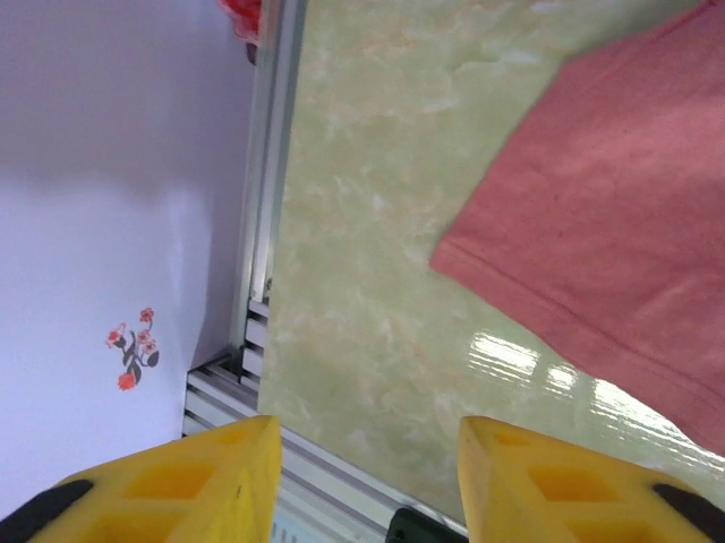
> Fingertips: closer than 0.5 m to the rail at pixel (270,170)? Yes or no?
Yes
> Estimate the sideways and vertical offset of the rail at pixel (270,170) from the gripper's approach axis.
Left 0.078 m / down 0.027 m
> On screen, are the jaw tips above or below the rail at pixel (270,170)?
Below
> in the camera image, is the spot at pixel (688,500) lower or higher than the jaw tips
Lower
